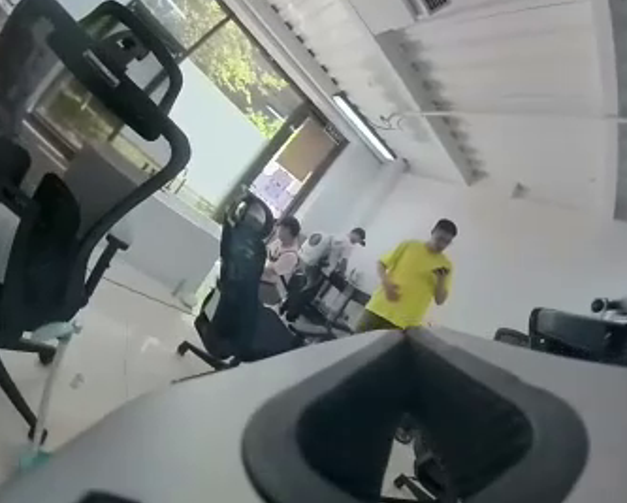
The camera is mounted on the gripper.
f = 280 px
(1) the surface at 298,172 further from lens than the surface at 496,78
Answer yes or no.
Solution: yes
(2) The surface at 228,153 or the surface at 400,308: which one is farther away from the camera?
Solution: the surface at 228,153
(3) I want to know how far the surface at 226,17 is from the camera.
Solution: 12.5 ft
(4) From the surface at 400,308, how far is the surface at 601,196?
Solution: 9.8 ft
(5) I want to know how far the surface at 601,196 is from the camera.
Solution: 7.7 ft
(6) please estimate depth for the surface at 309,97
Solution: 16.0 ft
